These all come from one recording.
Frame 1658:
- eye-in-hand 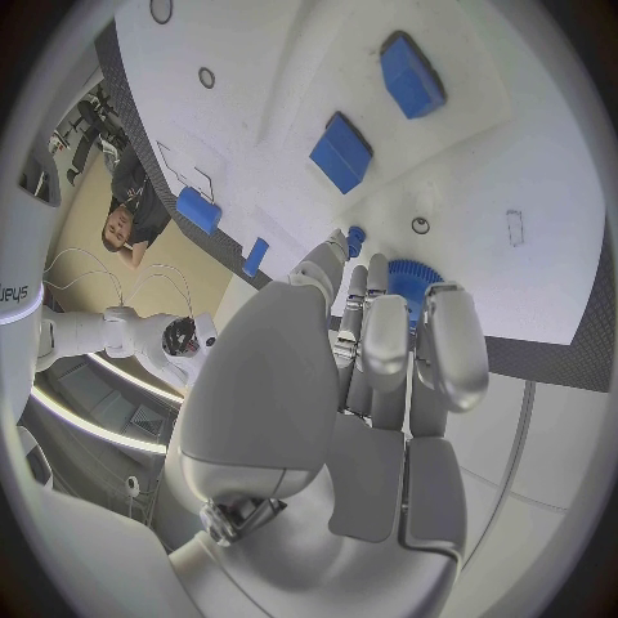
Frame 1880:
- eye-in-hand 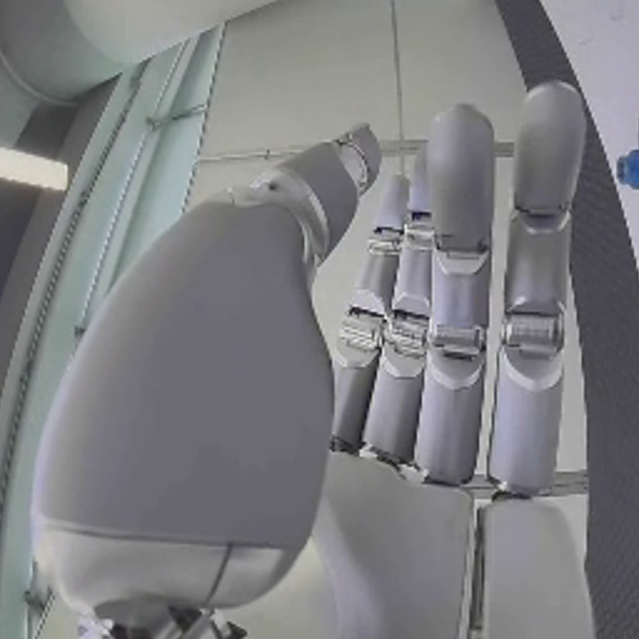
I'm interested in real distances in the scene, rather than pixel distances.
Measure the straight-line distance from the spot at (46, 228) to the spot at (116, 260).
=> approximately 42.7 centimetres
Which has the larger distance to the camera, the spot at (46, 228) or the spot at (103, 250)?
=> the spot at (103, 250)
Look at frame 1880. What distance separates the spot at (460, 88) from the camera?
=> approximately 109.2 centimetres
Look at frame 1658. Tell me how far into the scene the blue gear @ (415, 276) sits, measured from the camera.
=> approximately 11.2 centimetres
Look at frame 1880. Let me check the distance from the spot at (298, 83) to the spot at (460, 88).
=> approximately 68.3 centimetres
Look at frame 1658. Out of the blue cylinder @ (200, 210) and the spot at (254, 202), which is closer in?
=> the spot at (254, 202)
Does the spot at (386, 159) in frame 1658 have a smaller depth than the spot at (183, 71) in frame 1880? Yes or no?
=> yes
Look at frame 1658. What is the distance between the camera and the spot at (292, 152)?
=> approximately 8.6 centimetres
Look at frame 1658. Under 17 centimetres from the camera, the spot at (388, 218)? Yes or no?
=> yes
